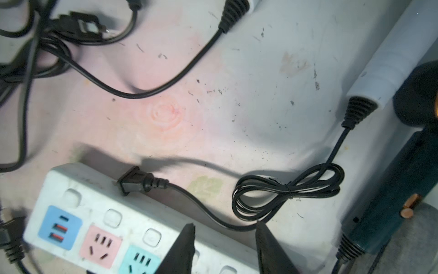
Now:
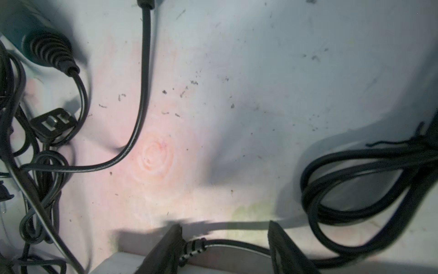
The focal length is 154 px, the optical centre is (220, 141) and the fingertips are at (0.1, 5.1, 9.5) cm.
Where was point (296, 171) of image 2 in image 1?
[244, 173]
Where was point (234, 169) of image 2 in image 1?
[214, 154]
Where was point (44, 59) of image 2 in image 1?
out of view
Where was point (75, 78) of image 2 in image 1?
[134, 13]
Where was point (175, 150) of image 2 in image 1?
[183, 120]
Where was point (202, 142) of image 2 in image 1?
[204, 127]
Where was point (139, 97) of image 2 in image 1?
[179, 70]
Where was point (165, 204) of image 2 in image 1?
[152, 149]
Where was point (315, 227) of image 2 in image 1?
[233, 205]
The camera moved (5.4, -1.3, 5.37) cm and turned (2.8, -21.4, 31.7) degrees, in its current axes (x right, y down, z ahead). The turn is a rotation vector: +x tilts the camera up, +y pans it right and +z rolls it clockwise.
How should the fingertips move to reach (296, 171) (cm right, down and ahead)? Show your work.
In image 1: (244, 173)
Lens distortion: small, but non-square pixels can throw off triangulation
Depth: about 9.7 cm
Right of the camera: about 4.8 cm
Down from the camera: about 1.7 cm
Offset = (right, down, depth) - fingertips = (4.8, 1.7, 9.7) - (0.1, 5.1, 9.5) = (4.7, -3.4, 0.2) cm
Between the fingers? no
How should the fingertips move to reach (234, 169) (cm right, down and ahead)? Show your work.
In image 1: (214, 154)
Lens distortion: small
Without the rotation = (214, 154) rotated by (-2.8, 21.4, -31.7) degrees = (281, 147)
Disparity in x = 281 - 234 = 47 px
Pixels from centre = 281 - 220 = 61 px
Depth = (focal length * move right - pixels from centre * move ahead) / disparity = (154 * 5.4 - 61 * 5.37) / 47 = (831.6 - 327.57) / 47 = 504.03 / 47 = 10.7 cm
Right of the camera = (x - centre x) * depth / focal length = (234 - 220) * 10.7 / 154 = 1.0 cm
Down from the camera = (y - centre y) * depth / focal length = (169 - 141) * 10.7 / 154 = 1.9 cm
Offset = (right, down, depth) - fingertips = (1.0, 1.9, 10.7) - (0.1, 5.1, 9.5) = (0.9, -3.2, 1.2) cm
Between the fingers? no
